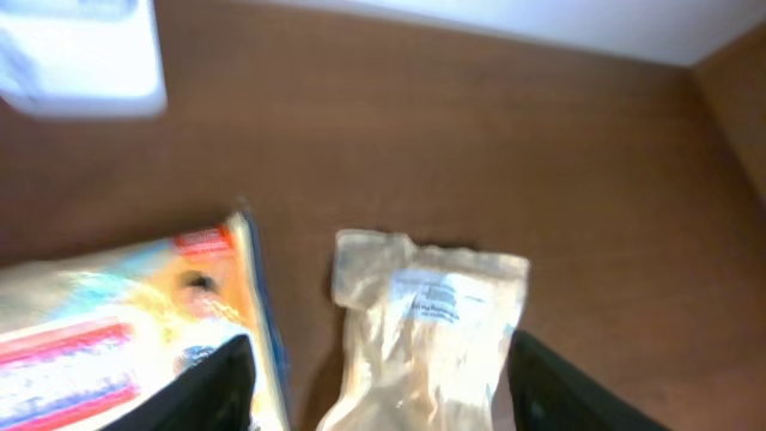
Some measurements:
How far is the white printed label at [448, 298] from the end effector fingertips?
about 17.8 cm
